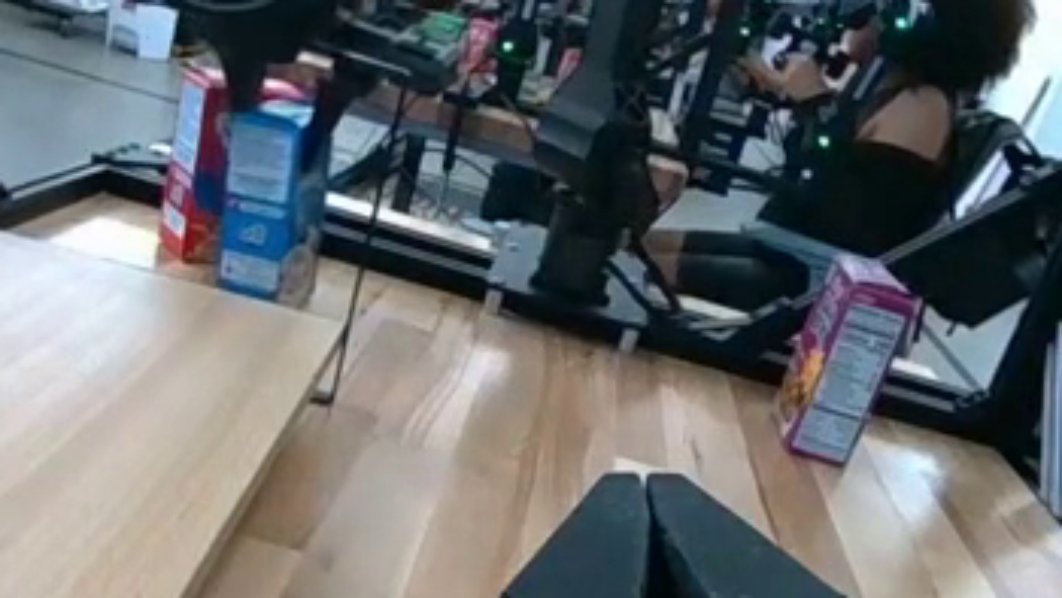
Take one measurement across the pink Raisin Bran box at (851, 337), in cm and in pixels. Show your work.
True size ≈ 13.0 cm
Opposite edges: (798, 451), (883, 269)
Apparent size = √((883 - 798)² + (451 - 269)²) = 201 px
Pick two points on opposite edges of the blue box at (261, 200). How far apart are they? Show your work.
True size ≈ 5.7 cm
Opposite edges: (225, 198), (322, 206)
Apparent size = √((322 - 225)² + (206 - 198)²) = 97 px
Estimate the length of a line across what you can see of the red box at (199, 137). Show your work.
True size ≈ 12.7 cm
Opposite edges: (187, 259), (206, 68)
Apparent size = √((206 - 187)² + (259 - 68)²) = 192 px
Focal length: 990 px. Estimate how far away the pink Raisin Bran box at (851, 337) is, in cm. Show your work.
Distance = focal length × true size / apparent size = 990 × 13.0 / 201 = 64.0 cm
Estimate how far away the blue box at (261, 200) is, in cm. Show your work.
Distance = focal length × true size / apparent size = 990 × 5.7 / 97 = 58.2 cm
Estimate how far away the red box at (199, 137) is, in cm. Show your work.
Distance = focal length × true size / apparent size = 990 × 12.7 / 192 = 65.5 cm
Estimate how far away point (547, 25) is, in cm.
189.8
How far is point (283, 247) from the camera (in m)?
0.591
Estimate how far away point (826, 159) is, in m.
1.844
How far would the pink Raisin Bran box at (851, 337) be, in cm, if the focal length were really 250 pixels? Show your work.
Distance = focal length × true size / apparent size = 250 × 13.0 / 201 = 16.2 cm
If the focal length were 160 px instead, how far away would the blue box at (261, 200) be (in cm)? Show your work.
Distance = focal length × true size / apparent size = 160 × 5.7 / 97 = 9.4 cm
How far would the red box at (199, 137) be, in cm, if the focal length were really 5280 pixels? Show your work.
Distance = focal length × true size / apparent size = 5280 × 12.7 / 192 = 349.2 cm
